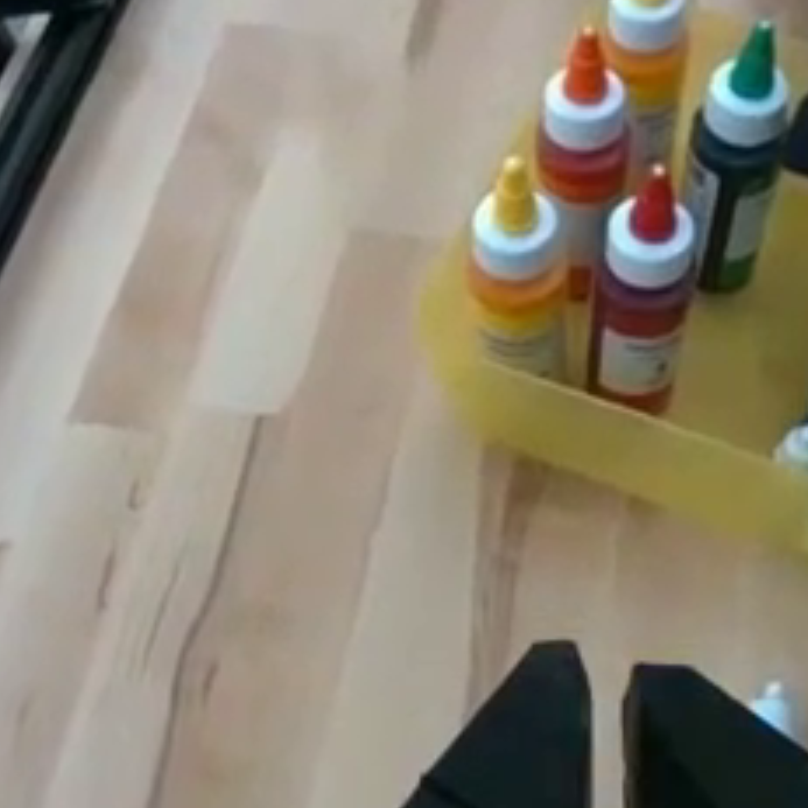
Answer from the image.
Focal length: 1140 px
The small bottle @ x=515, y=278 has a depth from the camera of 36.4 centimeters.
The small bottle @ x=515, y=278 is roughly 2.9 centimeters across.
